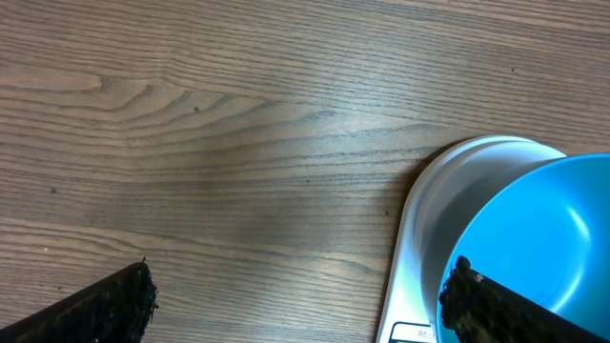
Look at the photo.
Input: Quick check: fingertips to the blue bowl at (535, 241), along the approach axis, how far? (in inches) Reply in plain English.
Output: Along the gripper's pointing direction, the blue bowl at (535, 241) lies ahead of the fingertips by 4.5 inches.
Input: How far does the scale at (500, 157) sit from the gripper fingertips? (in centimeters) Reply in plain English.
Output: Measured from the fingertips, the scale at (500, 157) is 17.3 centimeters away.
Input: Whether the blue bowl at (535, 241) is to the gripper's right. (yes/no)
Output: Yes.
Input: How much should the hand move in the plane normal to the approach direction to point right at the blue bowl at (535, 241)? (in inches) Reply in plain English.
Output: To line the gripper up with the blue bowl at (535, 241) in its own frame, it should move 6.8 inches right and 3.0 inches down.
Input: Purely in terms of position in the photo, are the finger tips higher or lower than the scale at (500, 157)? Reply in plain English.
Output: In the photo, the finger tips appear lower than the scale at (500, 157).
